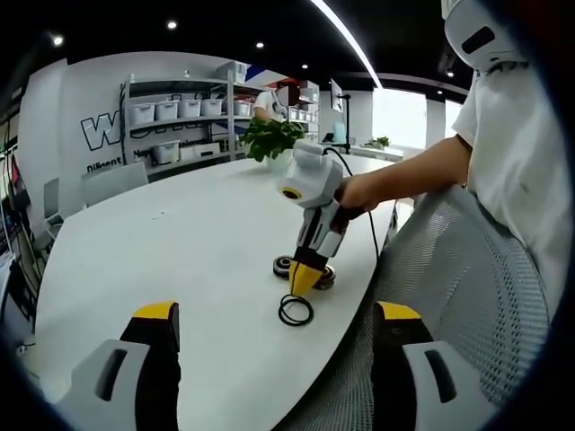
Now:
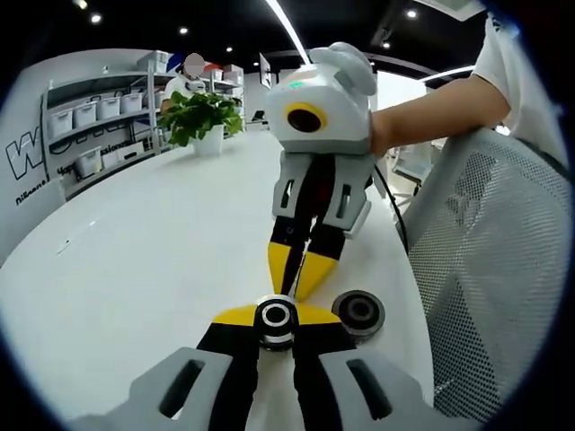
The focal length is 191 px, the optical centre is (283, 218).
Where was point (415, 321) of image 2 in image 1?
[356, 292]
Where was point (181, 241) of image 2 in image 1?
[251, 228]
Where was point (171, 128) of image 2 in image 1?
[249, 145]
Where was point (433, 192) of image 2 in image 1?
[408, 226]
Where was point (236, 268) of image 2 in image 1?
[278, 245]
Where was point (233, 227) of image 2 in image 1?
[282, 226]
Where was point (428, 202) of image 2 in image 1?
[404, 232]
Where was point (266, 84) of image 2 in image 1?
[337, 109]
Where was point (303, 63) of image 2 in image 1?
[375, 85]
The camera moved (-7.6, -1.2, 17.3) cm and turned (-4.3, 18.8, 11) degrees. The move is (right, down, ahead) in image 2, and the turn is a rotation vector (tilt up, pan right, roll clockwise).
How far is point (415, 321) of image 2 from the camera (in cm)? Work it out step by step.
In image 1: (356, 292)
Lens distortion: too large to triangulate
Estimated depth ≈ 11.7 cm
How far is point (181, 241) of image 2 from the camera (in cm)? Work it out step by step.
In image 1: (251, 228)
Lens distortion: too large to triangulate
Estimated depth ≈ 22.2 cm
